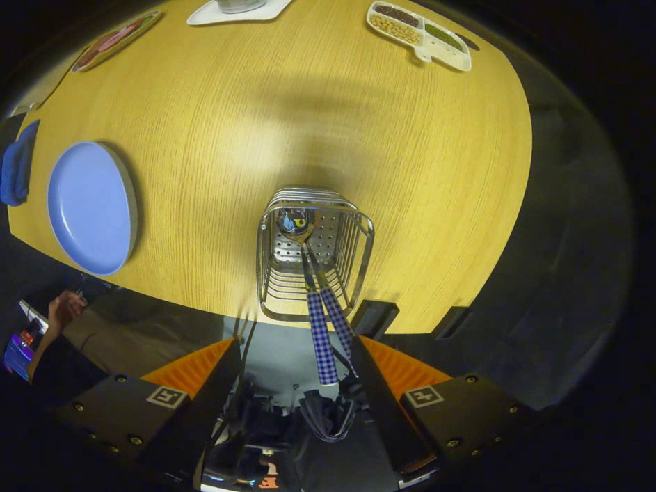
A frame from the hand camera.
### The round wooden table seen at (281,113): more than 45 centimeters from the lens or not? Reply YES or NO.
NO

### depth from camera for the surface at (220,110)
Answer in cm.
17.6

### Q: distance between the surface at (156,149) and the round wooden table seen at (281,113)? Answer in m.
0.151

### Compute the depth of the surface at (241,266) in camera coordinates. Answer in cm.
26.6

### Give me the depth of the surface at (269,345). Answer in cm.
130.8

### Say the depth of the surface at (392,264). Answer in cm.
29.3

